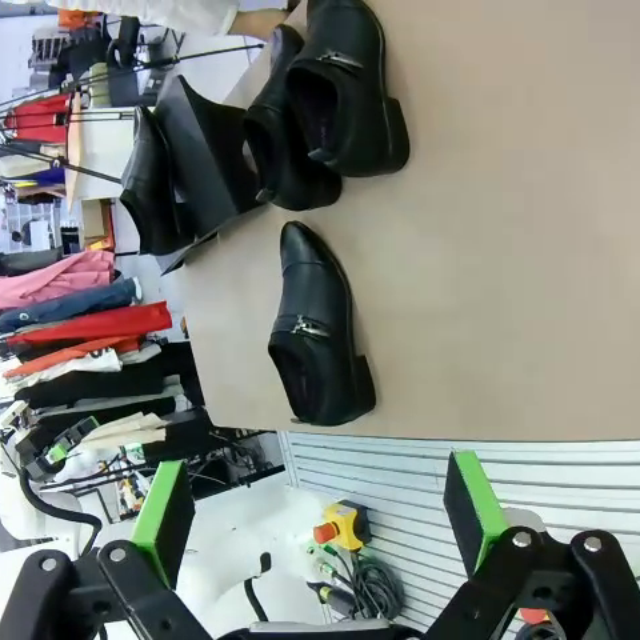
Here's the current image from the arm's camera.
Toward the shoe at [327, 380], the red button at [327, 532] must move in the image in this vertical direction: up.
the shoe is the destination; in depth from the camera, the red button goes closer
